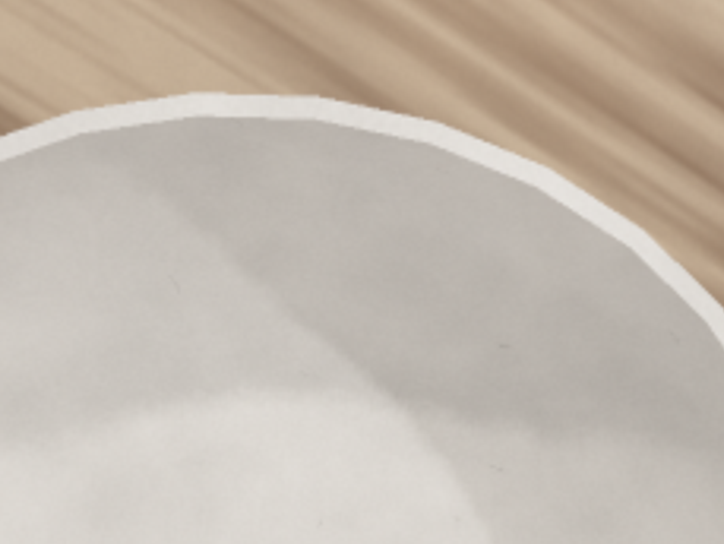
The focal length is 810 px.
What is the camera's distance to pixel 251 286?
156 mm

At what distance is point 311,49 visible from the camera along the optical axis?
0.512 feet

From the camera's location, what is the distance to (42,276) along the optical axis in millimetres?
143

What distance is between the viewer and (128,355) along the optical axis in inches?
6.39

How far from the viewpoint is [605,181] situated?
0.164 meters

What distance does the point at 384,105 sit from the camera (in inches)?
6.26

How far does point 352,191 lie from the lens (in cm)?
13.5
